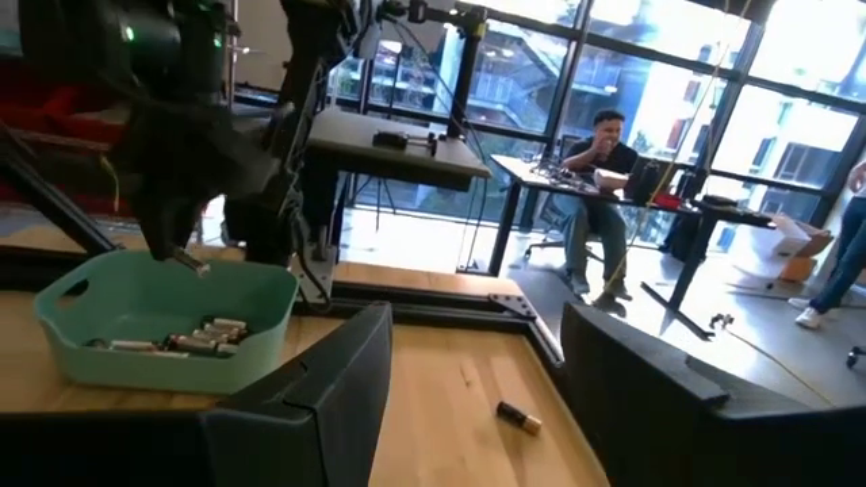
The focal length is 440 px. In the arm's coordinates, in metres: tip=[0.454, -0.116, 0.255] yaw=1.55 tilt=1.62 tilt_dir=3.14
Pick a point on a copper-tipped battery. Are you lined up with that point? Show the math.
Copper-tipped battery: pixel (509, 413)
Going straight down, the gripper lands: below the picture
Error right in the picture ≈ 0.113 m
Error up in the picture ≈ 0.284 m
Picture right, in the arm's axes = (cos(yaw), sin(yaw)) = (cos(1.55), sin(1.55)) = (0.021, 1.000)
Picture up, in the arm's axes = (-sin(yaw), cos(yaw)) = (-1.000, 0.021)
Move = error right · picture right + error up · picture up = 0.113 · (0.021, 1.000) + 0.284 · (-1.000, 0.021) = (-0.282, 0.119) m
New position = tip + move = (0.454, -0.116) + (-0.282, 0.119) = (0.172, 0.003) m
Length of the move = √((-0.282)² + 0.119²) = 0.306 m
Lined up (within 0.02 m)? 0.306 ≥ 0.02, so no
